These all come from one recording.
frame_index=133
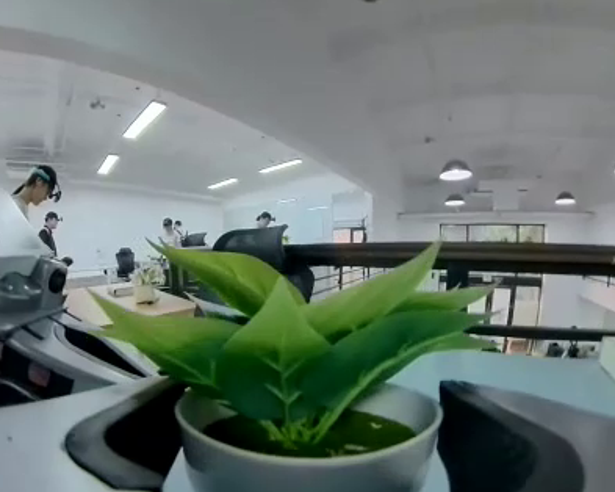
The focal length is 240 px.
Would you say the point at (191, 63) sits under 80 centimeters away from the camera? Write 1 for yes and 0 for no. 0
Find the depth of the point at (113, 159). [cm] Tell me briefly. About 388 centimeters from the camera.
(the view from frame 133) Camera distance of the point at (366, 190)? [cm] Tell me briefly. 493 centimeters.
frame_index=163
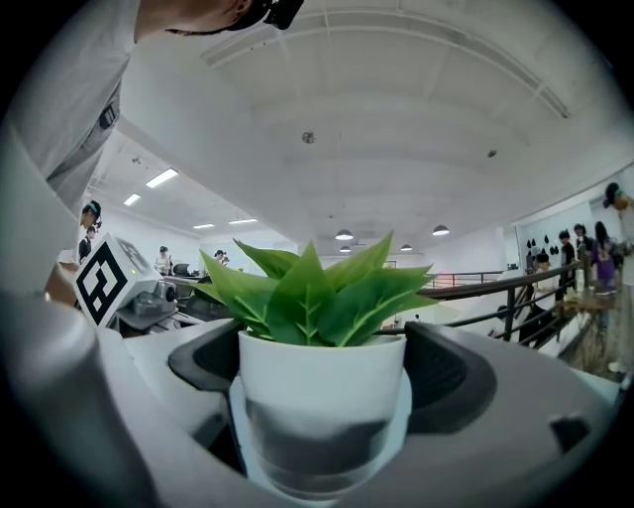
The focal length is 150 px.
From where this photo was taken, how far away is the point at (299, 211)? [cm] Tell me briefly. 494 centimeters from the camera.
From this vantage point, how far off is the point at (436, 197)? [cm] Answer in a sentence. The point at (436, 197) sits about 403 centimeters away.
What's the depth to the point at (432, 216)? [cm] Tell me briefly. About 526 centimeters from the camera.
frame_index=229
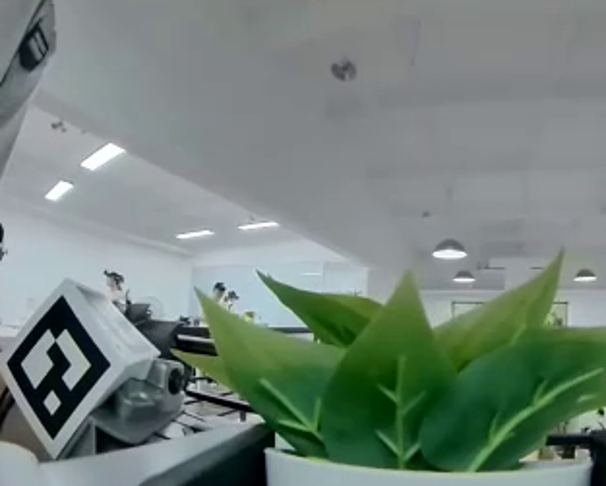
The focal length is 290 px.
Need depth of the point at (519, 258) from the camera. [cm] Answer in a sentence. I'd estimate 546 centimeters.
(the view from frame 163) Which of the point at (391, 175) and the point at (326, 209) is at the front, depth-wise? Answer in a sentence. The point at (391, 175) is nearer.
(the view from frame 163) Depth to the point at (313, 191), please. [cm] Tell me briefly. Estimated at 451 centimeters.
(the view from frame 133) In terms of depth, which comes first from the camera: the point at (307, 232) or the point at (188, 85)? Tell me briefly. The point at (188, 85), I think.
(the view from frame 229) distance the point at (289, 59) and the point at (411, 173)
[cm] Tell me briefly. Around 262 centimeters.
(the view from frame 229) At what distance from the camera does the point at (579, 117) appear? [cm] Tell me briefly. Maybe 236 centimeters.
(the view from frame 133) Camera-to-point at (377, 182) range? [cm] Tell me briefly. Roughly 507 centimeters.
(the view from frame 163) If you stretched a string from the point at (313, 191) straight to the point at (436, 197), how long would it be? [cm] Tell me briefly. Approximately 407 centimeters.
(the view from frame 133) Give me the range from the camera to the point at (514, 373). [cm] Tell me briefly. Estimated at 35 centimeters.
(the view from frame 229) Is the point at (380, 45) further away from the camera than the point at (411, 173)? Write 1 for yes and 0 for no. 0
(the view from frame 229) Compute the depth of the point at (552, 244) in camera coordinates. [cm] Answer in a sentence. The camera is 523 centimeters from the point at (552, 244).
